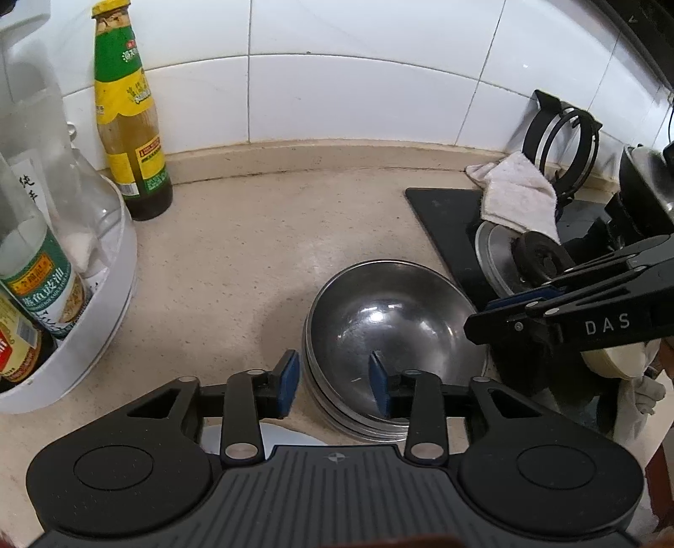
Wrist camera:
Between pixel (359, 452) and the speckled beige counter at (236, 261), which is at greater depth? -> the speckled beige counter at (236, 261)
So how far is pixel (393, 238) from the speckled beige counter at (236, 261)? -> 18.2 cm
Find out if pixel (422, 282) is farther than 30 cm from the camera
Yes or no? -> no
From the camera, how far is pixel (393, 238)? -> 37.0 cm
